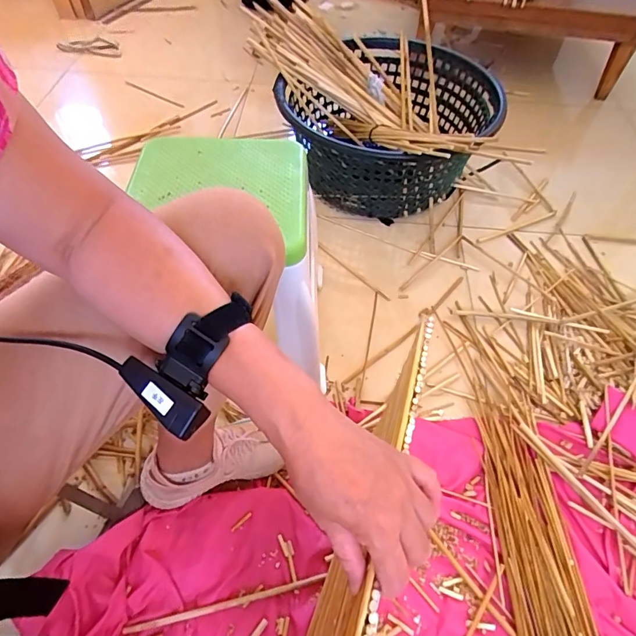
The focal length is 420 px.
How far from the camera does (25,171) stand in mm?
243

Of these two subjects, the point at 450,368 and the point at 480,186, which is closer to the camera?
the point at 450,368

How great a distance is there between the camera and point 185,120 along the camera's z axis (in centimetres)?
124.0

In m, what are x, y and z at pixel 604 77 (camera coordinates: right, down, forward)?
(0.969, -0.812, 1.422)

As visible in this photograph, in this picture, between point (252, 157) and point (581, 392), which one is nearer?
point (252, 157)

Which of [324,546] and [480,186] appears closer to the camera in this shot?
[324,546]

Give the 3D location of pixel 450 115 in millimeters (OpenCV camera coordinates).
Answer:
(355, -541, 1124)

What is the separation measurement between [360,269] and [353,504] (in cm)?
88.5

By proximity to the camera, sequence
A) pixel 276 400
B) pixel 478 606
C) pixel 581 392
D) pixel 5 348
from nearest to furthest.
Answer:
pixel 276 400 → pixel 5 348 → pixel 478 606 → pixel 581 392

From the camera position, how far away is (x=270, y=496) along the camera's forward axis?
0.637m

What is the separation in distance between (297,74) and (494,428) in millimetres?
893

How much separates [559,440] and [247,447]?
1.695 ft

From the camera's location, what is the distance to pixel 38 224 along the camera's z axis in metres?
0.262

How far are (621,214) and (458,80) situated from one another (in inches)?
24.75

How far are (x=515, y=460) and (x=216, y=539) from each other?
47.7 cm

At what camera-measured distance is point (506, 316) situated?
0.856 metres

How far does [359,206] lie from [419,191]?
0.470ft

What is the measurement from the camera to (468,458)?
0.688 metres

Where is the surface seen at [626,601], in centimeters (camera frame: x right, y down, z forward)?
(42.5, 39.1, 57.9)

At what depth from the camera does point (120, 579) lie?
0.558m

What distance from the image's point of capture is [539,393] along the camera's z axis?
753 millimetres

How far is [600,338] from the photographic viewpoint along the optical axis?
0.824 meters

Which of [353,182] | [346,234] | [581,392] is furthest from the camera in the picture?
[346,234]
